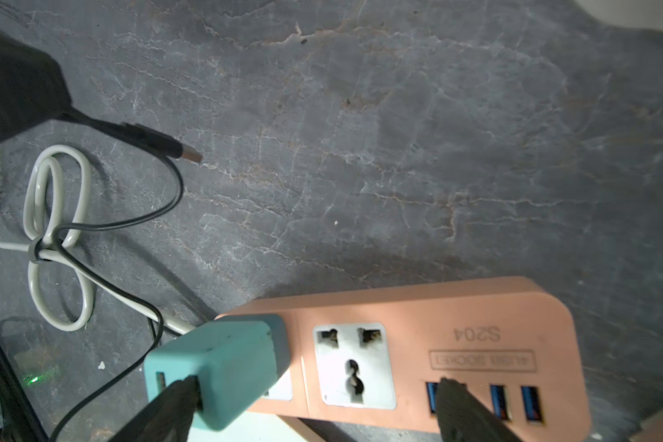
[request] Determine how far the end effector tips are from the orange power strip at x=464, y=328. A rough figure will do.
[reply] 0.06 meters.
[request] Compute the lateral displacement of the plugged-in teal adapter at x=223, y=366 from the center of the fingertips. A rough figure will do.
[reply] 0.03 meters to the left.
